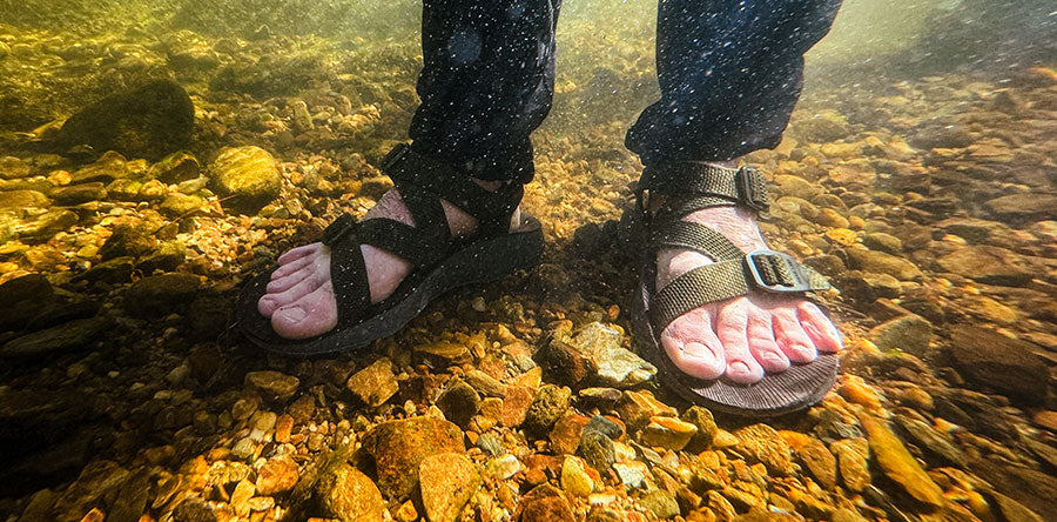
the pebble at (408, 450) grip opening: 0.061 m
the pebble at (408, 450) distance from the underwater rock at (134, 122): 0.584 m
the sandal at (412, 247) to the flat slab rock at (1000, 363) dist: 0.530 m
